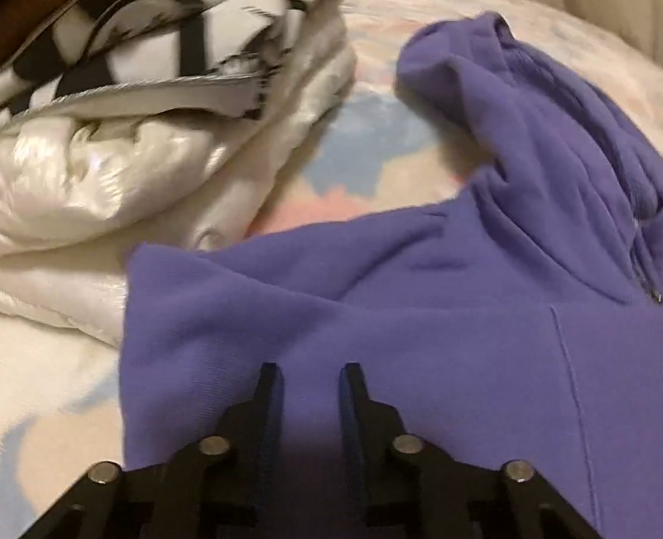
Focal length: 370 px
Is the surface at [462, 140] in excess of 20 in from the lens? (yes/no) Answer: no
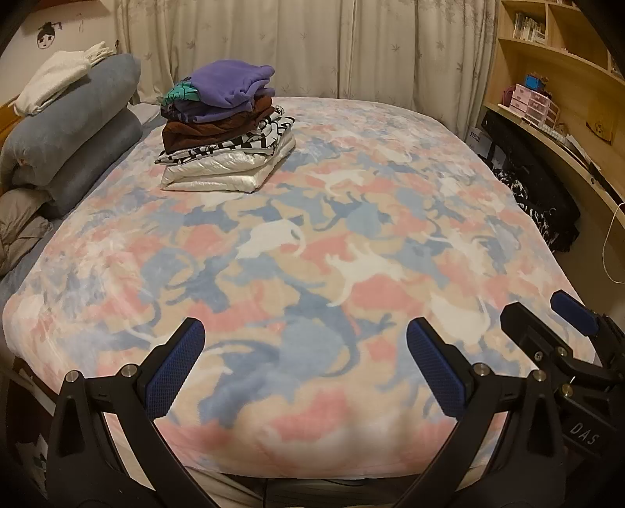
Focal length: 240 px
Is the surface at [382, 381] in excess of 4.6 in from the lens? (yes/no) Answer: yes
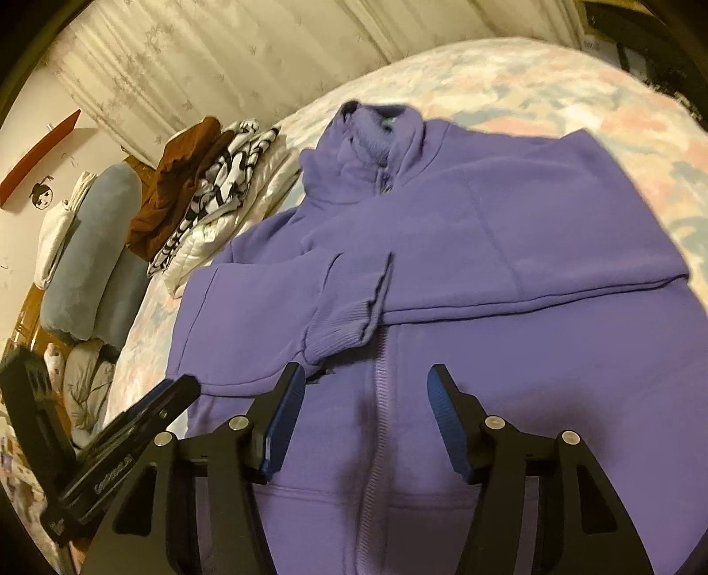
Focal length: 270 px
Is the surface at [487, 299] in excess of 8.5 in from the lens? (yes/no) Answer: no
